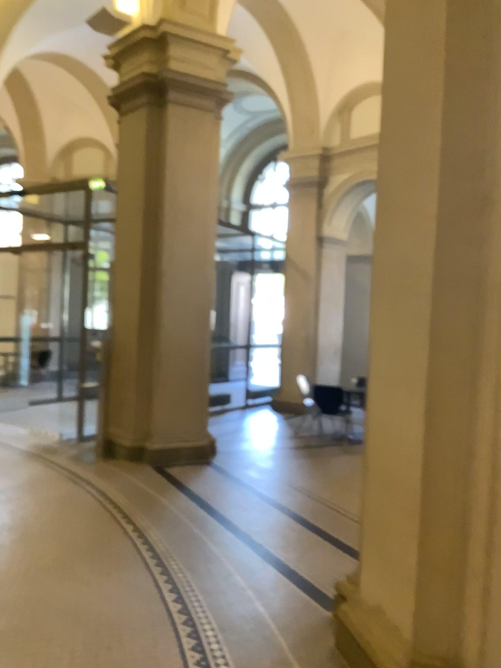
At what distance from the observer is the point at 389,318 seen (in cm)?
259

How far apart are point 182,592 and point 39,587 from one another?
831mm

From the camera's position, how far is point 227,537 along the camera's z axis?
4.11 m

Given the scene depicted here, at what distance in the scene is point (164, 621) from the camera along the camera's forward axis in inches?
116

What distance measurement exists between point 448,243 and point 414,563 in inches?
51.4

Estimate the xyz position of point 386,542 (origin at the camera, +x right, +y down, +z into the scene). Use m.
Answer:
(0.62, 0.98, 2.54)

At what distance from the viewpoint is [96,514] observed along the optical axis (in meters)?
4.41

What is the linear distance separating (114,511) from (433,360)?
316 cm

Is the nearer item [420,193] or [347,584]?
[420,193]

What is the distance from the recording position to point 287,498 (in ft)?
16.3

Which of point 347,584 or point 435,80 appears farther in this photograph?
point 347,584

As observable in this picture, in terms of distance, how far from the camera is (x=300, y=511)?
4.69 metres

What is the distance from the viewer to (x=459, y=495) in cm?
224

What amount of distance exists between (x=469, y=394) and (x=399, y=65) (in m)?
1.55

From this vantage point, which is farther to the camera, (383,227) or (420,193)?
(383,227)

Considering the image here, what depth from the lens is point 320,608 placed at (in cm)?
318

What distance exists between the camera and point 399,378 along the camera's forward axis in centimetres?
249

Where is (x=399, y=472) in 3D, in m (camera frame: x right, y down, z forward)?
(0.65, 0.63, 2.45)

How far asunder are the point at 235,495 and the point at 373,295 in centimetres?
288

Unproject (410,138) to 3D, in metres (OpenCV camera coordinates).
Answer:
(0.71, -0.83, 2.49)

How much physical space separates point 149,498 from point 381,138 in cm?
349
